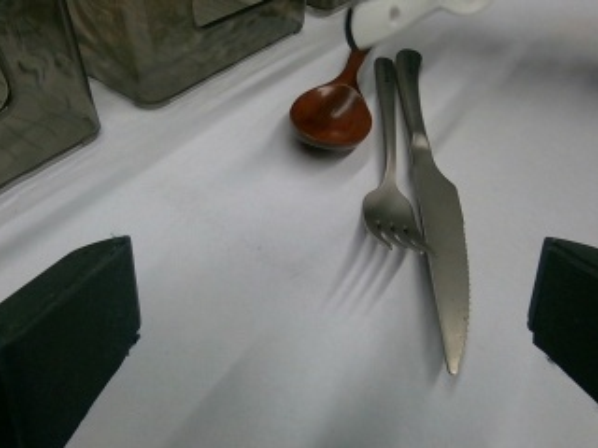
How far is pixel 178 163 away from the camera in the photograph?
18.8 centimetres

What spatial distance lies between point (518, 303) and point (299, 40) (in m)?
0.22

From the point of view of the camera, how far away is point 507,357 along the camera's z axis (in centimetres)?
14.5

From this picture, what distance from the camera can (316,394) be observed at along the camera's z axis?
0.13 metres

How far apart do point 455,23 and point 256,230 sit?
0.29 m

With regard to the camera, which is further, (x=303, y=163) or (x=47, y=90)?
(x=303, y=163)

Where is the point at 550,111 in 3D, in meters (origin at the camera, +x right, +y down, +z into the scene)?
(0.166, -0.075, 0.266)

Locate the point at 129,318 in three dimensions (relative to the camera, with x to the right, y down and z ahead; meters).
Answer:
(-0.034, 0.019, 0.080)

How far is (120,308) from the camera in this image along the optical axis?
0.08 meters

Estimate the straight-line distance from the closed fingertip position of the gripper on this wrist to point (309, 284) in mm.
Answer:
44

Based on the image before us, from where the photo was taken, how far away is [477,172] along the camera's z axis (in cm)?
21.2

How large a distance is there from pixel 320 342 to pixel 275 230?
51 millimetres

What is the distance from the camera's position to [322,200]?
184 mm

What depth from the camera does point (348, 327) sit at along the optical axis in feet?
0.47

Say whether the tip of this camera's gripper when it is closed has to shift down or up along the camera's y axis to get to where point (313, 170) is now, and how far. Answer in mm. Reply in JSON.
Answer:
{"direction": "up", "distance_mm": 33}

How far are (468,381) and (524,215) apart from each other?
96 millimetres

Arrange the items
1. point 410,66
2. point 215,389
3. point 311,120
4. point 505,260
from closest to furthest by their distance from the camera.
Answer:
point 215,389, point 505,260, point 311,120, point 410,66

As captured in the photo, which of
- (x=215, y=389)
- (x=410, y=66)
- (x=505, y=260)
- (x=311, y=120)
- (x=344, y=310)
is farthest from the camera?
(x=410, y=66)

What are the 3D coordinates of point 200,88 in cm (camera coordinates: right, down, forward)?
(-5.6, -7.7, 22.9)

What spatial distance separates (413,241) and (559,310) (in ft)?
0.31

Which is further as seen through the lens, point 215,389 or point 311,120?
point 311,120

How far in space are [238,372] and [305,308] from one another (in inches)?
1.29

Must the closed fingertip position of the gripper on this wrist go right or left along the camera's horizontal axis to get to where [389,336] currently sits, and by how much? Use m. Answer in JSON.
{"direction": "right", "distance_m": 0.023}

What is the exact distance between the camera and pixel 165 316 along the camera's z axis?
0.14 m

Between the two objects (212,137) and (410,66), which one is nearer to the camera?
(212,137)

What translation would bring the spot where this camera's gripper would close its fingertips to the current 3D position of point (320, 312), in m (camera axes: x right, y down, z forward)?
(-0.001, 0.025, 0.033)

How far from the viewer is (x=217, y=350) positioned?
13.3cm
